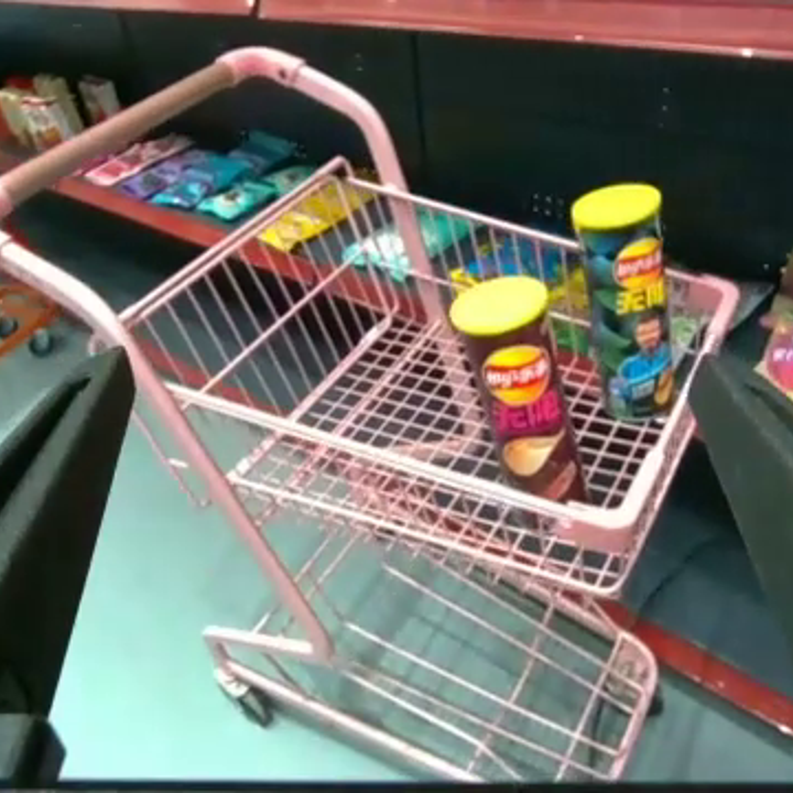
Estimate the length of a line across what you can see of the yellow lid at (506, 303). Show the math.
True size ≈ 6.8 cm
Edge pixels: (450, 318), (546, 294)
Size in the image = √((546 - 450)² + (318 - 294)²) = 99 px
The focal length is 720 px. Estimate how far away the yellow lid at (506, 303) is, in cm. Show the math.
Distance = focal length × true size / size in the image = 720 × 6.8 / 99 = 49.5 cm
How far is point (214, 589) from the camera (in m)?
1.320
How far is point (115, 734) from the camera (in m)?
1.144
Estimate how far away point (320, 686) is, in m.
1.146
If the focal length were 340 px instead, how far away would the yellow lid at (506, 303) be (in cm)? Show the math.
Distance = focal length × true size / size in the image = 340 × 6.8 / 99 = 23.4 cm
